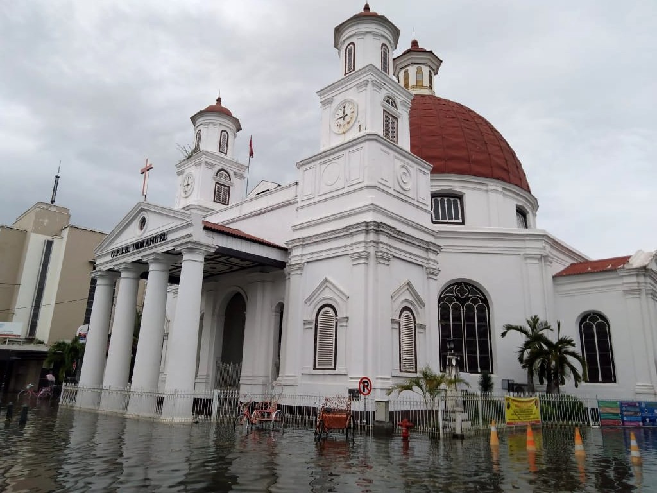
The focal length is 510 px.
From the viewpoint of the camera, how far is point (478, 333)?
2512 cm

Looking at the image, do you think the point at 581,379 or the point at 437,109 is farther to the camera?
the point at 437,109

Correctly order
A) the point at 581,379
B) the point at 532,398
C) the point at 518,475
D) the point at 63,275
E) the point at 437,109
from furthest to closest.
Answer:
1. the point at 63,275
2. the point at 437,109
3. the point at 581,379
4. the point at 532,398
5. the point at 518,475

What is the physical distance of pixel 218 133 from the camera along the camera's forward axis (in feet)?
108

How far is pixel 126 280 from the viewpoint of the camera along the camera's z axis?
23.4 meters

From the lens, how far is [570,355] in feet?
71.0

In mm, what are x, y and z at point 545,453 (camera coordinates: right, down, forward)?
(5010, 4788, 11812)

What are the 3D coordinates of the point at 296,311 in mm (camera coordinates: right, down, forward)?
(-1329, 2671, 20938)

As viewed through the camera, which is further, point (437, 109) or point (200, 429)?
point (437, 109)

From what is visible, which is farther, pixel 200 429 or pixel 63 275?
pixel 63 275

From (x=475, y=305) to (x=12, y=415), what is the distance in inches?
794

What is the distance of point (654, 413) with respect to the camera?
19.7 m

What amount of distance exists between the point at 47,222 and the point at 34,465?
143 feet

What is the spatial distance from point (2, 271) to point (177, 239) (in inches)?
1306

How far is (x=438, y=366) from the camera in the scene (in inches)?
824

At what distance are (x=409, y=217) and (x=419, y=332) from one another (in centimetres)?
477

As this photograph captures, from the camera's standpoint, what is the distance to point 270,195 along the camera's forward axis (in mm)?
24719

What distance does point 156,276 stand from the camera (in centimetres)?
2105

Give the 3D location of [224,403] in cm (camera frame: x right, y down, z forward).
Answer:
(-413, 625, 2034)

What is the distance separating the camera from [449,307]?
84.3 ft

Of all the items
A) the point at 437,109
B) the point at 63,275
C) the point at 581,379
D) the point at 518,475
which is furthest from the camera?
the point at 63,275

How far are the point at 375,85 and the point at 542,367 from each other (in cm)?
1399

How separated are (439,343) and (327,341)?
7.35m
